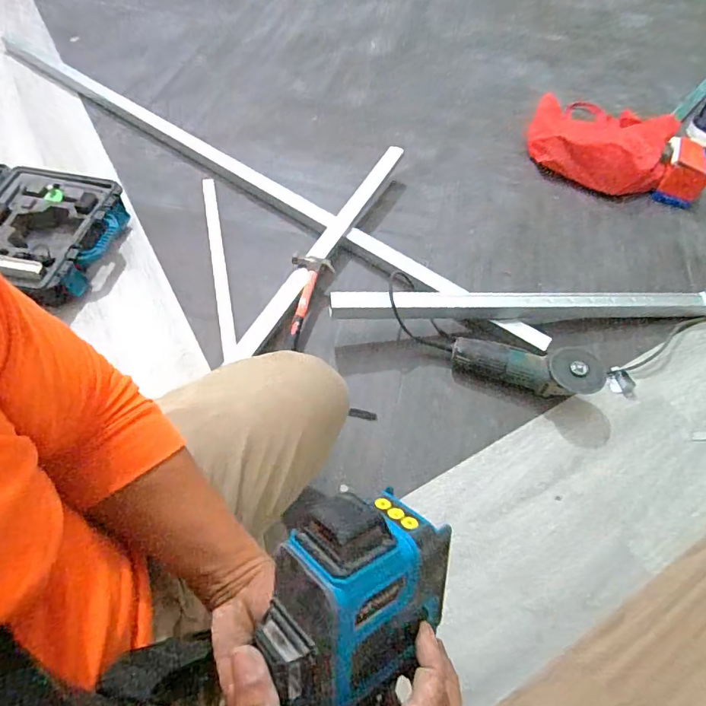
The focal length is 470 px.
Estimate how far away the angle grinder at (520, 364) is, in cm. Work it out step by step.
Edge pixels: (451, 360), (607, 375)
True size ≈ 30.4 cm
Apparent size = √((607 − 451)² + (375 − 360)²) = 157 px
Distance from the camera = focal length × true size / apparent size = 470 × 30.4 / 157 = 91.0 cm
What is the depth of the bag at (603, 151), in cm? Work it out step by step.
Edge pixels: (526, 141), (664, 165)
True size ≈ 39.1 cm
Apparent size = √((664 − 526)² + (165 − 141)²) = 140 px
Distance from the camera = focal length × true size / apparent size = 470 × 39.1 / 140 = 131.3 cm
